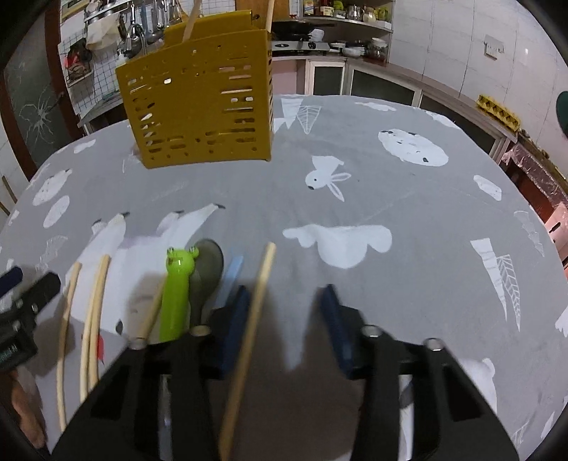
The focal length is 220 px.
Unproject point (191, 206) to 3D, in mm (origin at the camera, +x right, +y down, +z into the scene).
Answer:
(-78, -22, 172)

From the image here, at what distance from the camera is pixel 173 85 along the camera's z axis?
14.6 centimetres

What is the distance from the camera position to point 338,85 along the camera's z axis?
1183 mm

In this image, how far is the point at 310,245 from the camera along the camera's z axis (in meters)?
0.15

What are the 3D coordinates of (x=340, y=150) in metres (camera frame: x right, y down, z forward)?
(0.061, -0.089, 0.222)

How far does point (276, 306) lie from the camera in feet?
0.40

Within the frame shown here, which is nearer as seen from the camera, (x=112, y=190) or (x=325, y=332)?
(x=325, y=332)

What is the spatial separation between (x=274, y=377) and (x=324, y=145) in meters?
0.22

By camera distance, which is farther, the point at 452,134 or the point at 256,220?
the point at 452,134

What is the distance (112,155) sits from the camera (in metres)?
0.24

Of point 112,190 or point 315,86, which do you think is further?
point 315,86

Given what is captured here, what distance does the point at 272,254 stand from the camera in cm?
14.3

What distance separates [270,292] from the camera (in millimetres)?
127

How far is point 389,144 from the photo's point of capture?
9.38 inches

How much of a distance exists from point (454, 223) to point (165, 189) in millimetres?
279

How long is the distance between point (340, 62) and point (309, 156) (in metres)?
1.34

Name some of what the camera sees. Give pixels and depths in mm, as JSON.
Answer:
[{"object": "green frog-headed utensil handle", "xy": [176, 291], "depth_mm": 112}]

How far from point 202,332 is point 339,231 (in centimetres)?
11.5
